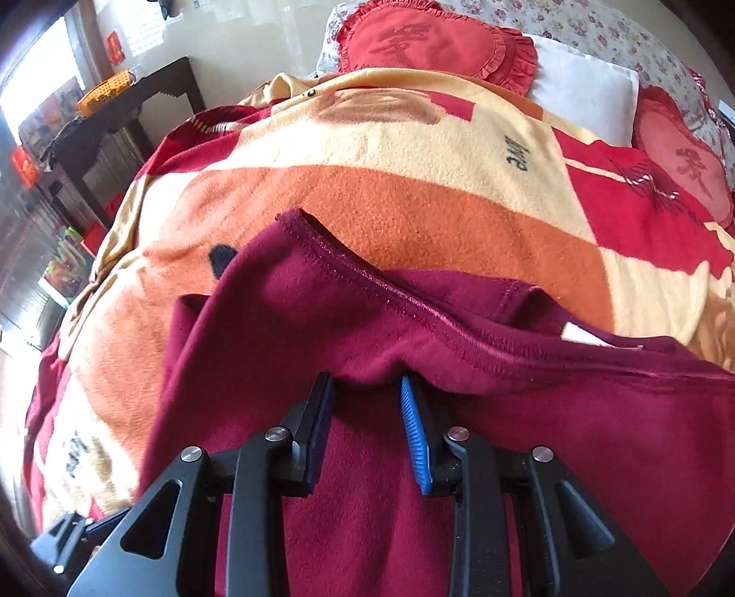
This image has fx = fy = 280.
1. What's the distance from my viewpoint to the spot at [546, 298]?
98 mm
2. Distance from camera: which is greater, the spot at [311, 298] or the spot at [384, 188]?
the spot at [384, 188]
3. Would you say the spot at [530, 317] or the spot at [371, 216] is farther from the camera?
the spot at [371, 216]
4. Report the depth value at the spot at [230, 443].
105 mm
5. What's the distance to the spot at [553, 397] from the camera position?
97 mm
6. Q: distance between the spot at [546, 298] and the spot at [553, 397]?
42 mm
